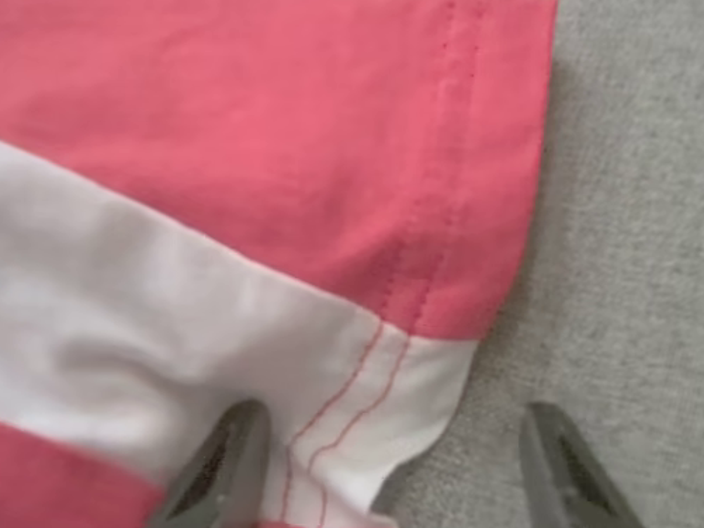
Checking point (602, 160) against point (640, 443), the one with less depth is point (640, 443).
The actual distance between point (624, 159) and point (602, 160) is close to 0.3 cm.
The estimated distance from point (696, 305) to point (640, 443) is 2.2 cm.
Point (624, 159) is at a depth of 11.3 cm.
